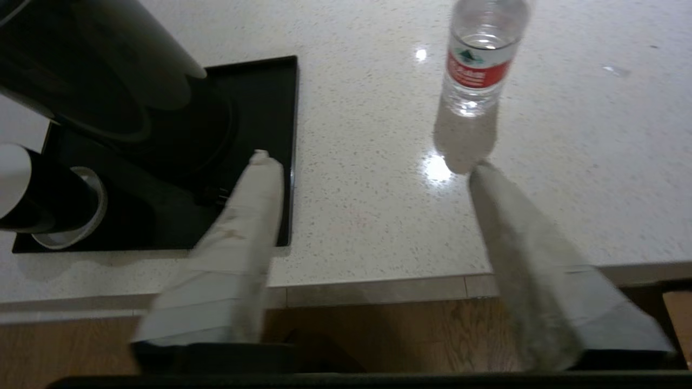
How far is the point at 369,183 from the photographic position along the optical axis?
15.33 inches

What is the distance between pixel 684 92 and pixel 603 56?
8.4cm

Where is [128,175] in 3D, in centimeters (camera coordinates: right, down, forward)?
(-28.3, -2.7, 44.6)

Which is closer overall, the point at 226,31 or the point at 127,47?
the point at 127,47

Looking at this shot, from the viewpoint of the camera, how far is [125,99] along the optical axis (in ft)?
0.979

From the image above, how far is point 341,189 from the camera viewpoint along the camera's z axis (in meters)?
0.394

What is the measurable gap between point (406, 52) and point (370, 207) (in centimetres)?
20.1

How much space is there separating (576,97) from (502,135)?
8.9 centimetres

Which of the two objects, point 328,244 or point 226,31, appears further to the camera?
point 226,31

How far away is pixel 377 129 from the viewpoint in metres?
0.405

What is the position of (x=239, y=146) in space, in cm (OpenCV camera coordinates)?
(-13.3, -6.2, 42.9)

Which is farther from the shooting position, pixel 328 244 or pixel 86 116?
pixel 328 244

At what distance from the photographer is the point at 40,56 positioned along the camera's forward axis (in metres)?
0.239

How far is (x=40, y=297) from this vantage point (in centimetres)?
39.1

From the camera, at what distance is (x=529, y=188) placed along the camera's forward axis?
1.160 ft

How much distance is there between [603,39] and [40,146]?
720 millimetres

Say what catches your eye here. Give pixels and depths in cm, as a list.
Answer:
- bottle [480,60]: 29.1 cm

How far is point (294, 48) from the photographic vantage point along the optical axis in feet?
1.511
